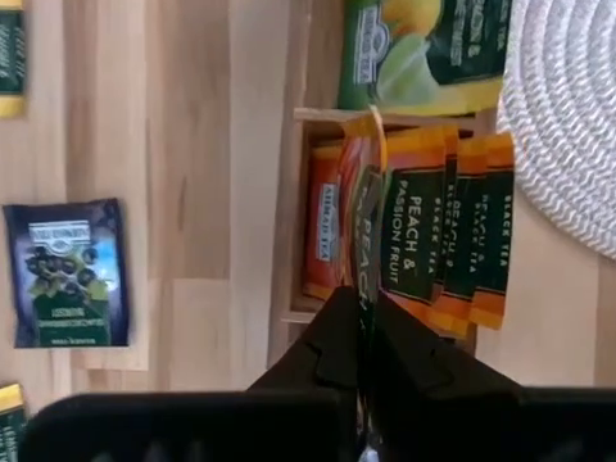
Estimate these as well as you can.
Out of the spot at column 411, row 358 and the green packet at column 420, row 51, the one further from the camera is the green packet at column 420, row 51.
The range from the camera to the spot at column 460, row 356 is 0.067 metres.
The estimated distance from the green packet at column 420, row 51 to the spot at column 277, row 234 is 0.103 metres.
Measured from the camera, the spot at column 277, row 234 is 0.205 metres away.
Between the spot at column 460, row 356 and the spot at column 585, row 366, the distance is 0.173 metres.
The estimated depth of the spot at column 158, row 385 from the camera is 0.218 metres.
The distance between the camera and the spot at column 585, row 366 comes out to 0.193 metres.
